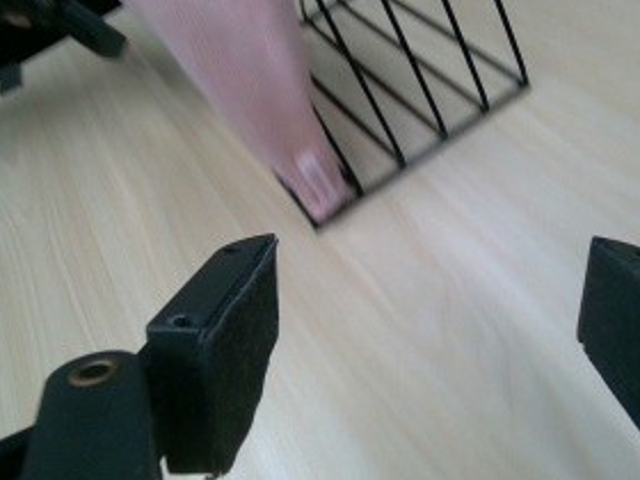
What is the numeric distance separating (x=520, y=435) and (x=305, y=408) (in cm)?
9.7

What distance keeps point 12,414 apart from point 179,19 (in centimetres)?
22.7

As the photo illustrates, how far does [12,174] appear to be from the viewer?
1.358 ft

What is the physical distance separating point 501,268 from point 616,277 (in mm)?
159

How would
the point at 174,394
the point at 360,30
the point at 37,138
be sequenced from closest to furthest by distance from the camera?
the point at 174,394, the point at 360,30, the point at 37,138

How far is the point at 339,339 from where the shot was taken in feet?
0.813

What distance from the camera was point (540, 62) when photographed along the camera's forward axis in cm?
30.2

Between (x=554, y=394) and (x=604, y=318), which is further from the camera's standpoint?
(x=554, y=394)

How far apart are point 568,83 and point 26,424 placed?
1.180 ft

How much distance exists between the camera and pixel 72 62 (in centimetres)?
48.6

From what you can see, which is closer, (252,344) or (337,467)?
(252,344)

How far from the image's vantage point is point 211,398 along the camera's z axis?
7.2 cm

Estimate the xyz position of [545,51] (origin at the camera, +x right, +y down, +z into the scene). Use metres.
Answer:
(0.147, -0.123, 0.306)

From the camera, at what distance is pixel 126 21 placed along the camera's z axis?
0.496 meters

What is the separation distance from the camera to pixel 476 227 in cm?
25.5

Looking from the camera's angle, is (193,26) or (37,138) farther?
(37,138)

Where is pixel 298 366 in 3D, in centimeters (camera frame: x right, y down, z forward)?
(-1.0, 6.2, 24.8)

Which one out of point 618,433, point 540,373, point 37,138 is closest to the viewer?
point 618,433

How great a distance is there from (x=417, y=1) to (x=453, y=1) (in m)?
0.029

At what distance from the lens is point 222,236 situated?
1.010 feet

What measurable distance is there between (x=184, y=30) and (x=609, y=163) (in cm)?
21.9

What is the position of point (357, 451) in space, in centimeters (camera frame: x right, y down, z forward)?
(1.7, 9.2, 21.8)

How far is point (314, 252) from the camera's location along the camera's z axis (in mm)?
280
